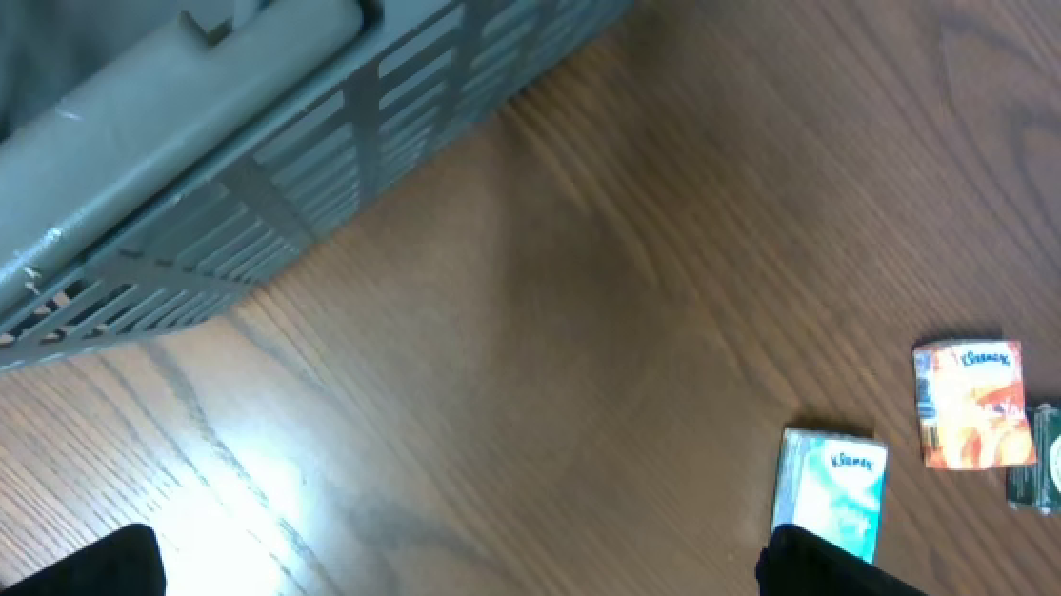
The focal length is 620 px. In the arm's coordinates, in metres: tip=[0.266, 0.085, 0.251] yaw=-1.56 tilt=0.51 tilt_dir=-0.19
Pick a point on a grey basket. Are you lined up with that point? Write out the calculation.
Grey basket: at (115, 225)
Where the gripper would land: (403, 422)
Offset right in the image ≈ -0.064 m
Offset up in the image ≈ 0.058 m
Image right, in the arm's axes = (cos(yaw), sin(yaw)) = (cos(-1.56), sin(-1.56)) = (0.011, -1.000)
Image up, in the arm's axes = (-sin(yaw), cos(yaw)) = (1.000, 0.011)
Move = offset right × image right + offset up × image up = -0.064 × (0.011, -1.000) + 0.058 × (1.000, 0.011) = (0.057, 0.065) m
New position = tip + move = (0.266, 0.085) + (0.057, 0.065) = (0.323, 0.150) m
Length of the move = √(0.057² + 0.065²) = 0.086 m
Lined up (within 0.02 m)? 0.086 ≥ 0.02, so no
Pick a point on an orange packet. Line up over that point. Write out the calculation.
Orange packet: at (970, 370)
Where the gripper would land: (403, 422)
Offset right in the image ≈ 0.326 m
Offset up in the image ≈ 0.033 m
Image right, in the arm's axes = (cos(yaw), sin(yaw)) = (cos(-1.56), sin(-1.56)) = (0.011, -1.000)
Image up, in the arm's axes = (-sin(yaw), cos(yaw)) = (1.000, 0.011)
Move = offset right × image right + offset up × image up = 0.326 × (0.011, -1.000) + 0.033 × (1.000, 0.011) = (0.037, -0.326) m
New position = tip + move = (0.266, 0.085) + (0.037, -0.326) = (0.303, -0.241) m
Length of the move = √(0.037² + (-0.326)²) = 0.328 m
Already lined up (within 0.02 m)? 0.328 ≥ 0.02, so no
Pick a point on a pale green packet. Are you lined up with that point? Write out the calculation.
Pale green packet: at (835, 465)
Where the gripper would land: (403, 422)
Offset right in the image ≈ 0.240 m
Offset up in the image ≈ -0.022 m
Image right, in the arm's axes = (cos(yaw), sin(yaw)) = (cos(-1.56), sin(-1.56)) = (0.011, -1.000)
Image up, in the arm's axes = (-sin(yaw), cos(yaw)) = (1.000, 0.011)
Move = offset right × image right + offset up × image up = 0.240 × (0.011, -1.000) + (-0.022) × (1.000, 0.011) = (-0.019, -0.240) m
New position = tip + move = (0.266, 0.085) + (-0.019, -0.240) = (0.247, -0.155) m
Length of the move = √((-0.019)² + (-0.240)²) = 0.241 m
Lined up (within 0.02 m)? 0.241 ≥ 0.02, so no
